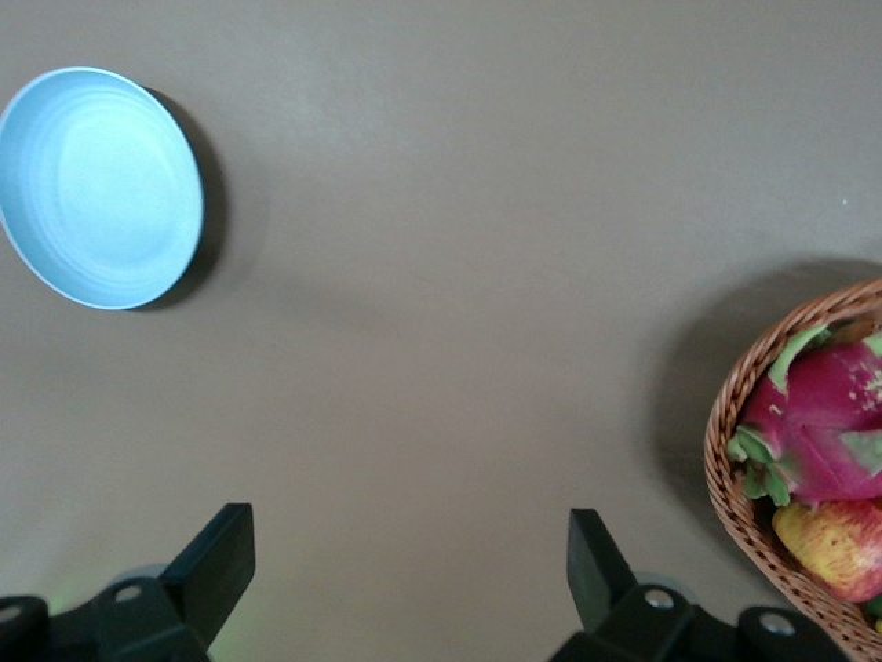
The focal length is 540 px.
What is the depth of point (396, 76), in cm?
41.1
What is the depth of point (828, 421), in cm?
31.6
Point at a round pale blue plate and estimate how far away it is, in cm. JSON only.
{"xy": [99, 173], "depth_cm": 46.6}
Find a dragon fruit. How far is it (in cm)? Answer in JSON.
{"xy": [806, 440], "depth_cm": 32.2}
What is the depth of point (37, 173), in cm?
47.1
